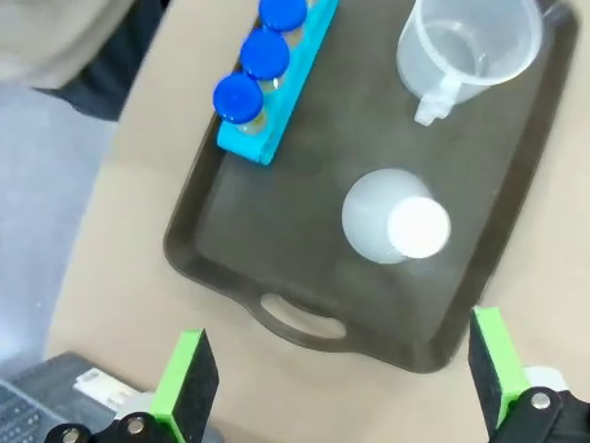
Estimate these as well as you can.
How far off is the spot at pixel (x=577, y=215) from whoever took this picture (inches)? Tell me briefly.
The depth of the spot at pixel (x=577, y=215) is 16.5 inches.

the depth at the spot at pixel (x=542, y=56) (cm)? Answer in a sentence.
Along the camera's viewing axis, the spot at pixel (x=542, y=56) is 40.0 centimetres out.

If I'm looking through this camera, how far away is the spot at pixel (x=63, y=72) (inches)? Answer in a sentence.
The camera is separated from the spot at pixel (x=63, y=72) by 19.4 inches.

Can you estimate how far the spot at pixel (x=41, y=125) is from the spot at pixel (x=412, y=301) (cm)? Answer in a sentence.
In the real scene, the spot at pixel (x=412, y=301) and the spot at pixel (x=41, y=125) are separated by 139.1 centimetres, point to point.

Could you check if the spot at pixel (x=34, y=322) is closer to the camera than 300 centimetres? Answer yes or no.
Yes

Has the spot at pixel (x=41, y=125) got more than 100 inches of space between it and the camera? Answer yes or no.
No

